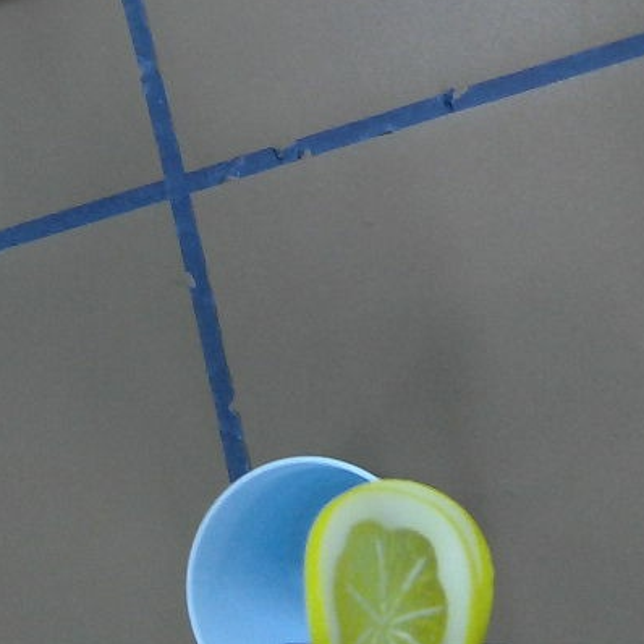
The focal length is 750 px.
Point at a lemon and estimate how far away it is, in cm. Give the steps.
Position in the image: (398, 570)
Opposite edges: (305, 578), (492, 578)
Span in pixels = 492 − 305 = 187 px
True span ≈ 3.8 cm
Distance = focal length × true span / span in pixels = 750 × 3.8 / 187 = 15.2 cm
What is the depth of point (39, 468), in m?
0.33
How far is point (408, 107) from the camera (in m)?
0.33
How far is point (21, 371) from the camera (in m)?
0.34
